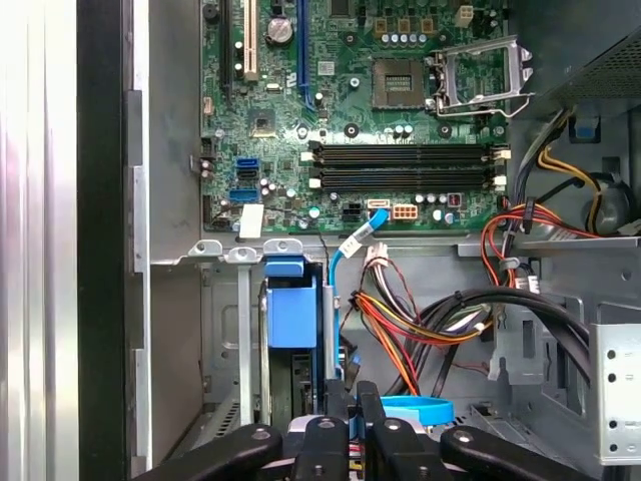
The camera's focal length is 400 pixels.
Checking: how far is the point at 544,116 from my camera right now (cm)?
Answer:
32.4 cm
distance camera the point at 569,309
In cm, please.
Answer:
24.1 cm
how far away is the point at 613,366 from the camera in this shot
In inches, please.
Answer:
6.7 in
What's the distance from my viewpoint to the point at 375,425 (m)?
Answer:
0.114 m
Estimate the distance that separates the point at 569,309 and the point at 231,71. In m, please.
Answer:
0.296 m
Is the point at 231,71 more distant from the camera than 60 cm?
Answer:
No
